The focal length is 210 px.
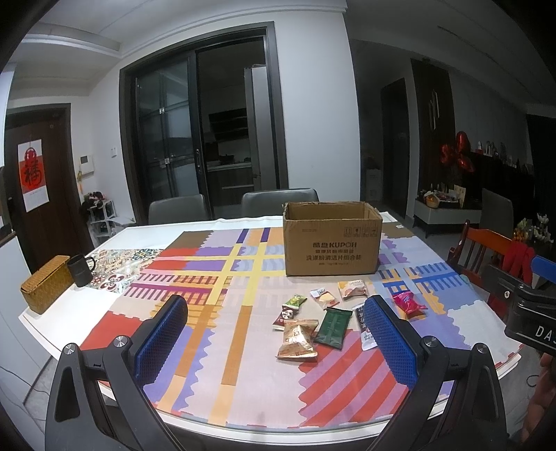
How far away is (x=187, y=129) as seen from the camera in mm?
1648

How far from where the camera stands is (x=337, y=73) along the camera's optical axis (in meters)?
1.287

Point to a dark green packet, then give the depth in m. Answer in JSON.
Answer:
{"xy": [333, 328], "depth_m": 0.361}

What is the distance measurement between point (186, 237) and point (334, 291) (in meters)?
0.645

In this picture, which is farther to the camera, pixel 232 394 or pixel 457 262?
pixel 457 262

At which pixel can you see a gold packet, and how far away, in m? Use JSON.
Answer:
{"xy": [298, 339], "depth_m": 0.320}

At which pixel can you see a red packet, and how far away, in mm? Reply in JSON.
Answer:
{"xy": [407, 303], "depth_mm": 359}

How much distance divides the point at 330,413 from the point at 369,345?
0.144 meters

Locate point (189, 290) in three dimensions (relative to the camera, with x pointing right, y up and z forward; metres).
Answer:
(-0.223, -0.141, 0.515)

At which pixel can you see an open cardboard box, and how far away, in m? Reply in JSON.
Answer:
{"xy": [332, 248], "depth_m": 0.493}

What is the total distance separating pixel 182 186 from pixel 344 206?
173.9 centimetres

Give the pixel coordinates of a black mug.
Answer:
(81, 270)

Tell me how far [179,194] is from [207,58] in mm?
2332

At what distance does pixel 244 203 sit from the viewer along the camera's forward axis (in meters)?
1.026

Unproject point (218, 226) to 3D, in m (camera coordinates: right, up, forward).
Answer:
(-0.259, 0.046, 0.953)

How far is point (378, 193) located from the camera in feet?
11.799

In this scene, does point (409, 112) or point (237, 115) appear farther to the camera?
point (237, 115)

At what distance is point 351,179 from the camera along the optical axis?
1.644 m

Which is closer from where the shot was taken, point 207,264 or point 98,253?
point 207,264

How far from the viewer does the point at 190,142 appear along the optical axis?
1.701 meters

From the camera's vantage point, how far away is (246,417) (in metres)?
0.220

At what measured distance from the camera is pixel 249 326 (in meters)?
0.396

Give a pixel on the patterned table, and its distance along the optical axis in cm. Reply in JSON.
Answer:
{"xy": [226, 277], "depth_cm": 56.0}
